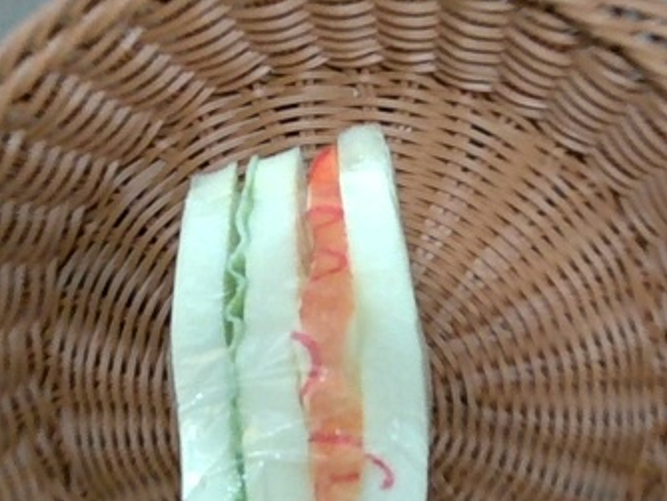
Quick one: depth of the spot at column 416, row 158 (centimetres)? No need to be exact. 26 cm
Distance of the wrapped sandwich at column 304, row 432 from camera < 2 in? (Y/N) N
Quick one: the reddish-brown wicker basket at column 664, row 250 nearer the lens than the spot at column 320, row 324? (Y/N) N
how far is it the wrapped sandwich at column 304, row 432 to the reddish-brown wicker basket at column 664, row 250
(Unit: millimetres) 164 mm
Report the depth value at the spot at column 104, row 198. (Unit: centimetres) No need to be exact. 27 cm
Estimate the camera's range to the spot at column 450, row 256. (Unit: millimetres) 261 mm
